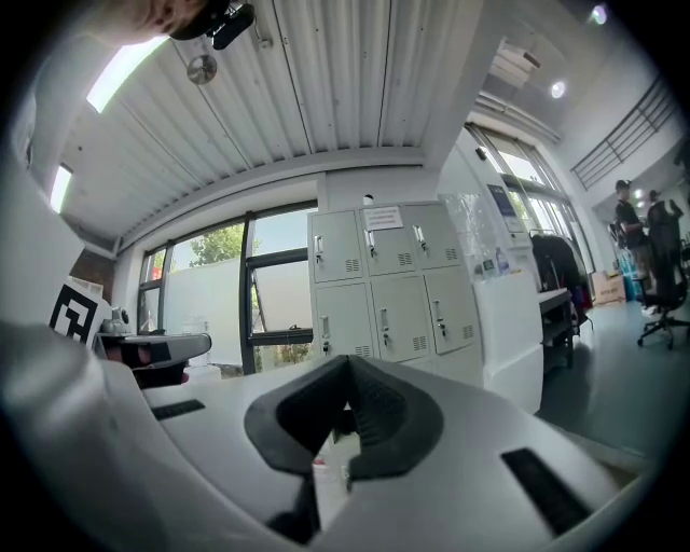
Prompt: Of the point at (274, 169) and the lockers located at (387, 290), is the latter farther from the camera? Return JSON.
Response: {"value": false}

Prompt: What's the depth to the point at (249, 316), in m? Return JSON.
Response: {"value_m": 1.515}

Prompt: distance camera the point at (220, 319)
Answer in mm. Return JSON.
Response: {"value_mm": 1540}

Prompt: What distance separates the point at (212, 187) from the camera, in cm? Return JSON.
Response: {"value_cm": 147.6}

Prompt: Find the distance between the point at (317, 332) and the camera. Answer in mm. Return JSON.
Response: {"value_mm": 779}

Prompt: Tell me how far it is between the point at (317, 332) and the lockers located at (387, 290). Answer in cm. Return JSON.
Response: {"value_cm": 41.1}

